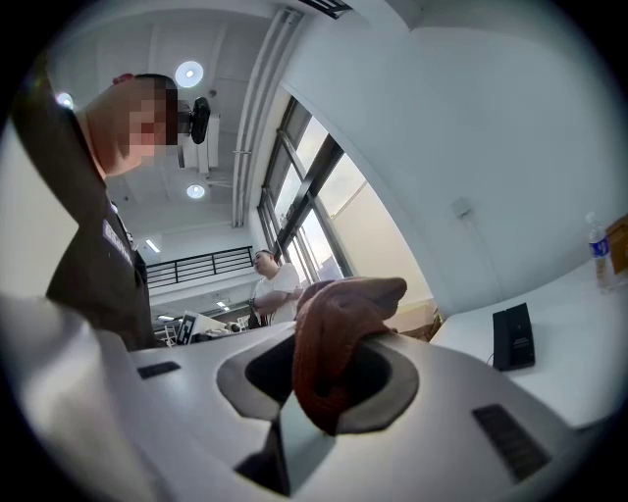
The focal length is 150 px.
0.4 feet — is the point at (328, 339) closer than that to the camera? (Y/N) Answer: Y.
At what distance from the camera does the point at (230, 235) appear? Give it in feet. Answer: Roughly 14.1 feet.
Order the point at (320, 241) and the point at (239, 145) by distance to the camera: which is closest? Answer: The point at (320, 241).
